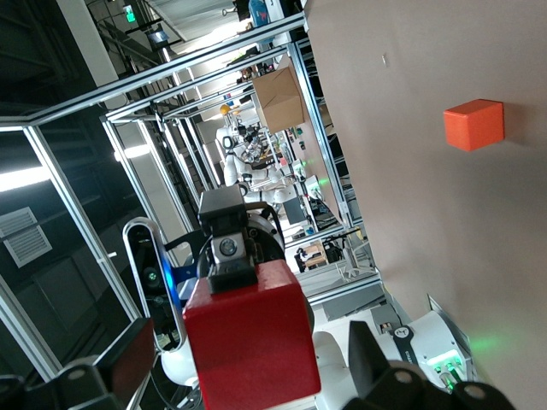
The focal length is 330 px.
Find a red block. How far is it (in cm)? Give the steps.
Location: (249, 335)
Edges: (193, 353), (309, 325)
Size in pixels = sqrt((309 - 193)^2 + (353 - 325)^2) = 119 px
Physical size ≈ 4.4 cm
Depth = focal length * physical size / size in pixels = 330 * 4.4 / 119 = 12.2 cm
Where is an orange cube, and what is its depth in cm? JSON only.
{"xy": [473, 124], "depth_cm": 40.7}
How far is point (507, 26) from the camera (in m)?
0.357
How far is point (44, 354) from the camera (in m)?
0.976
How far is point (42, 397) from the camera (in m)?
0.101
